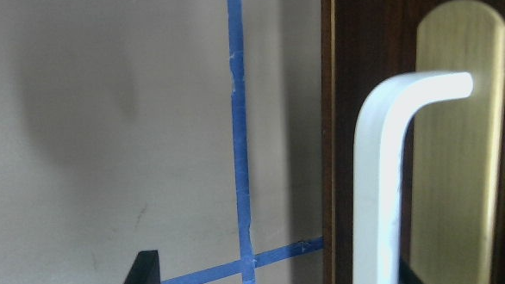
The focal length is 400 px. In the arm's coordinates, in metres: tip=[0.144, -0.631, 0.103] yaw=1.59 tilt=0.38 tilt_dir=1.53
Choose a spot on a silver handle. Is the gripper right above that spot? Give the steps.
Silver handle: at (379, 194)
Where the gripper would land: (189, 188)
Error right in the image ≈ 0.025 m
Error up in the image ≈ 0.036 m
Image right, in the arm's axes = (cos(yaw), sin(yaw)) = (cos(1.59), sin(1.59)) = (-0.019, 1.000)
Image up, in the arm's axes = (-sin(yaw), cos(yaw)) = (-1.000, -0.019)
Move = error right × image right + error up × image up = 0.025 × (-0.019, 1.000) + 0.036 × (-1.000, -0.019) = (-0.036, 0.024) m
Target = tip + move = (0.144, -0.631) + (-0.036, 0.024) = (0.108, -0.607) m
Distance to move = √((-0.036)² + 0.024²) = 0.043 m
Lined up (within 0.02 m)? 0.043 ≥ 0.02, so no
